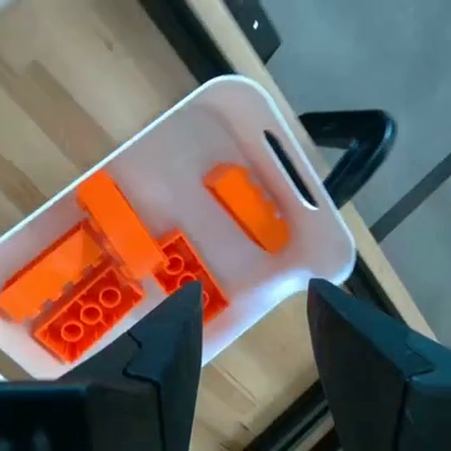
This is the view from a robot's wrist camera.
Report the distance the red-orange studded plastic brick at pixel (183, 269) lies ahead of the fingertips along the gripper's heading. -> 15.3cm
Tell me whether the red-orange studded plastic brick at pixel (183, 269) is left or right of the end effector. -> left
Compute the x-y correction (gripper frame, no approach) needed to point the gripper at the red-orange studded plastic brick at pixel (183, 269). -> left by 3.6cm, down by 6.9cm
